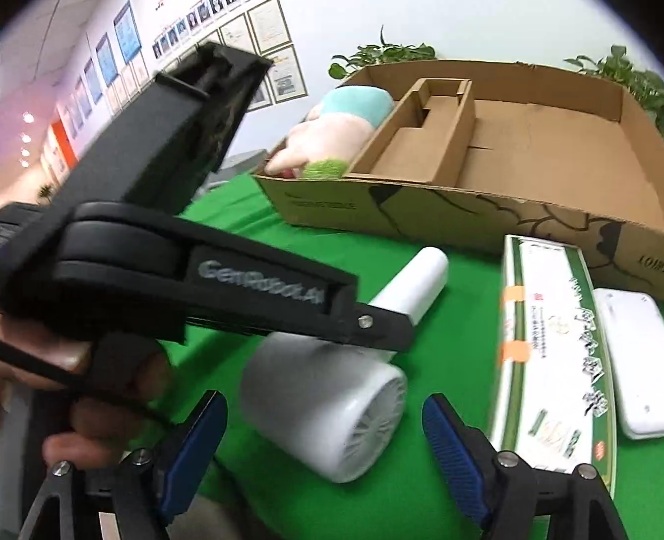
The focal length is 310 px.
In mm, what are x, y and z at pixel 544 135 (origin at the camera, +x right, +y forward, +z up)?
(295, 321, 201)

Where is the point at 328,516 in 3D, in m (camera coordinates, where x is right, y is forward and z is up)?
(-0.001, 0.118, -0.125)

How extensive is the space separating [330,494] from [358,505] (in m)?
0.017

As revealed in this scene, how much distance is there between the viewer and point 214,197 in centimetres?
54.9

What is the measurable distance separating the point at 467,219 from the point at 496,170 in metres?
0.134

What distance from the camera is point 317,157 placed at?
1.001 ft

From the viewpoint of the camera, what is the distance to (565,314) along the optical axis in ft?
0.437

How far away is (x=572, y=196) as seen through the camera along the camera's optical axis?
0.801ft

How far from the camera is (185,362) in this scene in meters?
0.227

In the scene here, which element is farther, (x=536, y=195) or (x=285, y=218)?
(x=285, y=218)

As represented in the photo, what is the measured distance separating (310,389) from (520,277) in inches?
5.76

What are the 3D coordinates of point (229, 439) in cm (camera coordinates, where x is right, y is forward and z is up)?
(-6.6, 16.5, -10.7)

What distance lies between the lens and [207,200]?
550 mm

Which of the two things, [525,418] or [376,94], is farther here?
[376,94]

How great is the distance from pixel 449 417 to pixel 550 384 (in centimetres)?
6.1

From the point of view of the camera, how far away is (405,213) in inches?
10.30

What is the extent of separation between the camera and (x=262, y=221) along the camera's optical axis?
39.5cm

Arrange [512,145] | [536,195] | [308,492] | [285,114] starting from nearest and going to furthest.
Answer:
[308,492] → [536,195] → [512,145] → [285,114]

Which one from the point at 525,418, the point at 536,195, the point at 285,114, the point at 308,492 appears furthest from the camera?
the point at 285,114

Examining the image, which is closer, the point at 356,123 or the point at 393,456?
the point at 393,456

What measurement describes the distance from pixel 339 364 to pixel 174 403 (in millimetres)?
170

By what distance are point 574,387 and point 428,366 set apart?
93 millimetres

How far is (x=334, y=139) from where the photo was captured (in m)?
0.304
